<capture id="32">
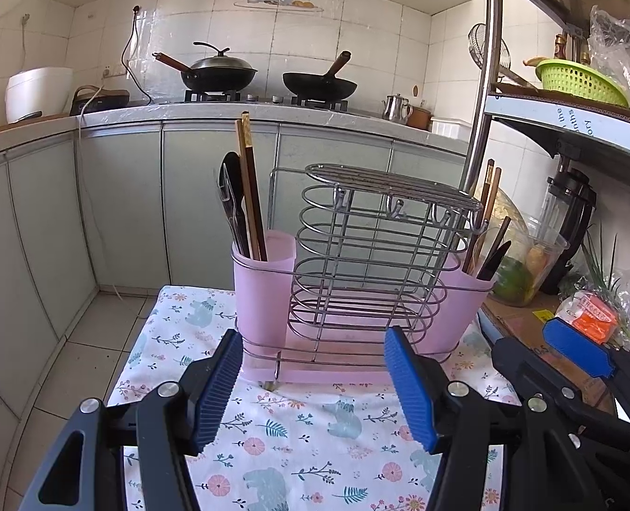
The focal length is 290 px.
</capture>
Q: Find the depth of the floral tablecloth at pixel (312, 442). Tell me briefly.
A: 24.8 centimeters.
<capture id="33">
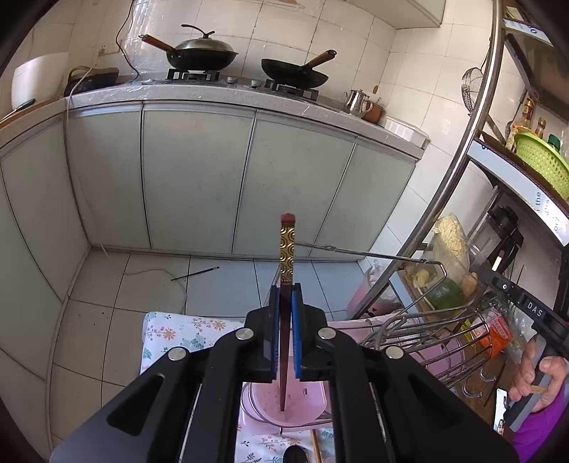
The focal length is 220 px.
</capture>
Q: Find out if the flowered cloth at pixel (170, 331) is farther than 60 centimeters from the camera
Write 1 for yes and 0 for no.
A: 0
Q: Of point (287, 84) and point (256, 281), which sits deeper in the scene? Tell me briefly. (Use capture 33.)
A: Point (256, 281) is more distant.
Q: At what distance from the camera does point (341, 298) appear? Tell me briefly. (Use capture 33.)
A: Point (341, 298) sits about 108.1 centimeters away.
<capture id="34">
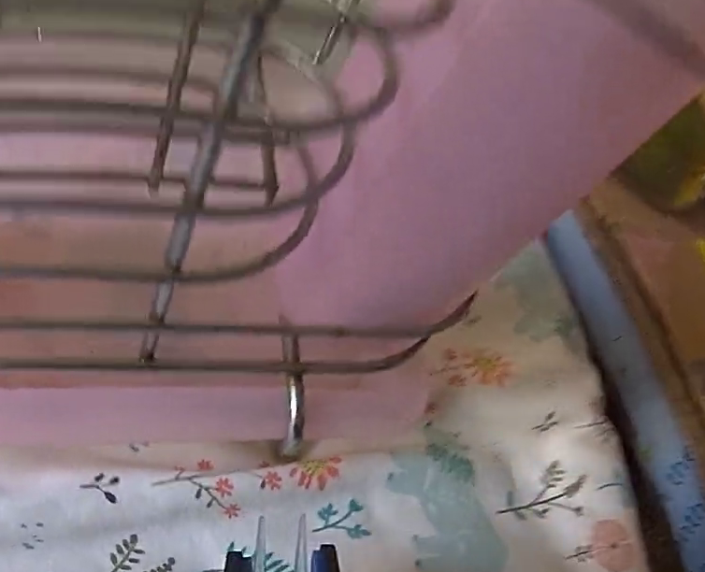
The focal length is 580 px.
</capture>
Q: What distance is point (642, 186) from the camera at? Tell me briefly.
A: About 34.5 centimeters.
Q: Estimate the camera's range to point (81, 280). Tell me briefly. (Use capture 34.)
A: That's 14.3 centimeters.
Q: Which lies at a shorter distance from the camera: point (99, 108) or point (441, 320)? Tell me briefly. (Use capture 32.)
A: Point (441, 320) sits closer.
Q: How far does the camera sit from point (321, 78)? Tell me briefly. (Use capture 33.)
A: Depth: 75.7 centimeters.
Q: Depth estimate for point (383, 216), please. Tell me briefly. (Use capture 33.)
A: Maybe 106.0 centimeters.
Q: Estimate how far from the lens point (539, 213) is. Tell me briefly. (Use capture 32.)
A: 69.7 centimeters, roughly.
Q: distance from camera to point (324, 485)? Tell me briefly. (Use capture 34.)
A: It's about 17.7 centimeters away.
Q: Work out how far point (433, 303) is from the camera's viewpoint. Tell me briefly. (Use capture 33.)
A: Roughly 41.7 centimeters from the viewpoint.
